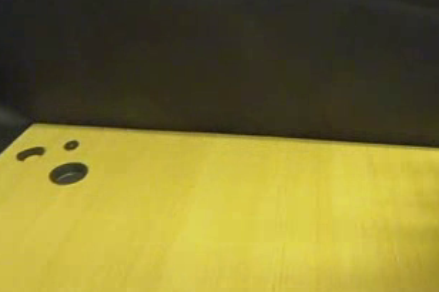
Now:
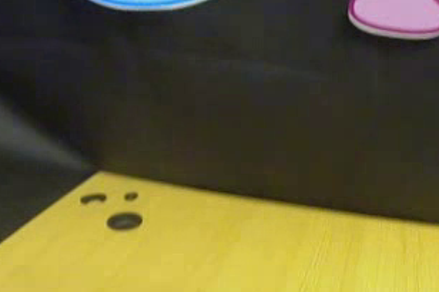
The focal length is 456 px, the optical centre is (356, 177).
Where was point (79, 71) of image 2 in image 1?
[8, 12]
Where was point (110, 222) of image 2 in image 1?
[53, 177]
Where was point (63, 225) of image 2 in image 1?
[3, 186]
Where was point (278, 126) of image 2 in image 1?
[234, 51]
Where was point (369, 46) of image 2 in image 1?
out of view
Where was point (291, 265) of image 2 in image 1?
[261, 202]
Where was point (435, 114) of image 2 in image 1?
[405, 31]
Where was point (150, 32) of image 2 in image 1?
out of view
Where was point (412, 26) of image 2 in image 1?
out of view
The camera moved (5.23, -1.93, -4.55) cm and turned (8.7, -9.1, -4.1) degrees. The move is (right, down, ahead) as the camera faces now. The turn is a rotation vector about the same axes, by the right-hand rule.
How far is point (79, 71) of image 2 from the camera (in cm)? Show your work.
Same point in image 1: (8, 12)
Lens distortion: too large to triangulate
Depth by eye ~ 55.5 cm
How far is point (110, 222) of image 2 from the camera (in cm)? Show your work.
Same point in image 1: (53, 177)
Lens distortion: too large to triangulate
Depth by eye ~ 60.4 cm
